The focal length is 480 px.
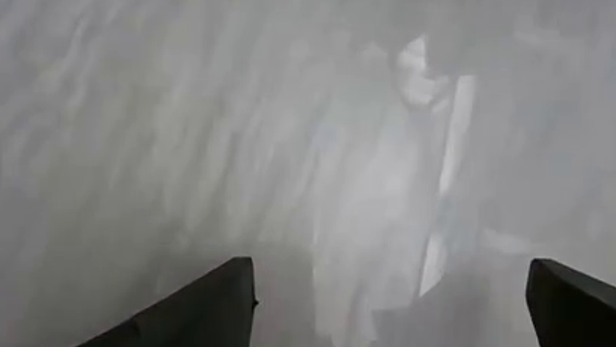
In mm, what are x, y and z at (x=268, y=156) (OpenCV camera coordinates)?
(-10, -4, 124)

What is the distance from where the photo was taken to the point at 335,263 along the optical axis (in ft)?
0.389

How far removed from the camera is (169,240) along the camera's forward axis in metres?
0.115

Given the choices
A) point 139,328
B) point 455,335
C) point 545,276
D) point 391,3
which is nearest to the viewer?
point 139,328

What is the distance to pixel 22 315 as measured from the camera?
10.7 centimetres

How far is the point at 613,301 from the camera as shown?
0.257 feet

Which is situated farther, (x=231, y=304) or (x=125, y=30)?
(x=125, y=30)

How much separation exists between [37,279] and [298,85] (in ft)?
0.252

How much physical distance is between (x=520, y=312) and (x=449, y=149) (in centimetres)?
4.8

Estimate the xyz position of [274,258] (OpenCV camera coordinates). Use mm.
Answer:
(-8, 21, 117)

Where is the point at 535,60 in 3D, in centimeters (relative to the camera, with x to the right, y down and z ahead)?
(6.9, -3.4, 14.3)

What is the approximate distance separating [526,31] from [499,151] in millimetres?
41

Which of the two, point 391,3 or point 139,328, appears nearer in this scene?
point 139,328

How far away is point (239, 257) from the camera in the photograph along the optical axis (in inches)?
4.38

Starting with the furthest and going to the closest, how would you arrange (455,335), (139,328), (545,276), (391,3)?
1. (391,3)
2. (455,335)
3. (545,276)
4. (139,328)

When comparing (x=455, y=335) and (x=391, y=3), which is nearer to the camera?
(x=455, y=335)

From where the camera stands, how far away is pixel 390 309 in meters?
0.117

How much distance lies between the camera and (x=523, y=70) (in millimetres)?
141

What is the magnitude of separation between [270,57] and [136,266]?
6.3cm

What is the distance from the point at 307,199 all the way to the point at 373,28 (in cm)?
5.3

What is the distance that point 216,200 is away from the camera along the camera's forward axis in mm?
119

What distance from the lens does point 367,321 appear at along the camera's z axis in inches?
4.55
